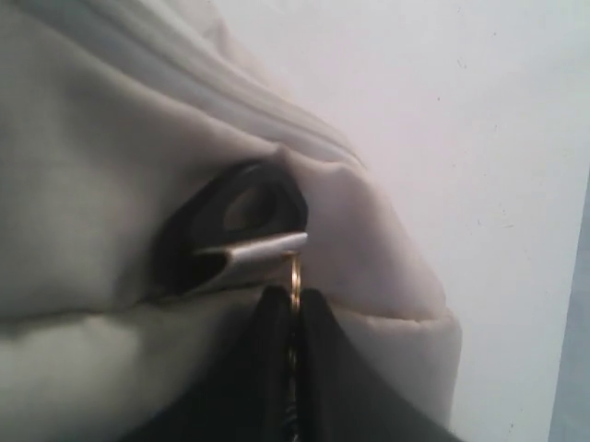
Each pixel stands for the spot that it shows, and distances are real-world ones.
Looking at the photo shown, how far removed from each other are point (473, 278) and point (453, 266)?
0.032m

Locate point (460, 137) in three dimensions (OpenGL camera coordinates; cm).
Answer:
(15.7, 6.0, -43.1)

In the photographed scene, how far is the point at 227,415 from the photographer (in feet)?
0.210

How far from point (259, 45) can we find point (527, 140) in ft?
1.176

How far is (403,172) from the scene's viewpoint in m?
0.373

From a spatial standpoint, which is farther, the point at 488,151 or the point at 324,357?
the point at 488,151

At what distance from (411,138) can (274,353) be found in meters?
0.326

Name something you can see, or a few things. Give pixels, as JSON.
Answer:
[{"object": "duffel bag", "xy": [93, 138]}, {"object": "black strap ring", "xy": [189, 231]}, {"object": "thin metal ring", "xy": [293, 271]}]

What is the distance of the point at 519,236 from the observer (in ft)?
1.564

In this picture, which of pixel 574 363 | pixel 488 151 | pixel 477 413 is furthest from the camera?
pixel 574 363

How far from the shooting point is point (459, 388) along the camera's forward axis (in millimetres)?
384

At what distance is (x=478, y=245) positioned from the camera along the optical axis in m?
0.428

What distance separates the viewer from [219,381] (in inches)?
2.92

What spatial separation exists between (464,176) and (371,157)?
0.412 feet

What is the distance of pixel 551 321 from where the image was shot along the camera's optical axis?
49.7 centimetres

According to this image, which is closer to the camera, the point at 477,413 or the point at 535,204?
the point at 477,413

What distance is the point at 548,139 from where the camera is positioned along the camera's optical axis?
544 mm

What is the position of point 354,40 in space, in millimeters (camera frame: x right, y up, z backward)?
(47, 125, -355)
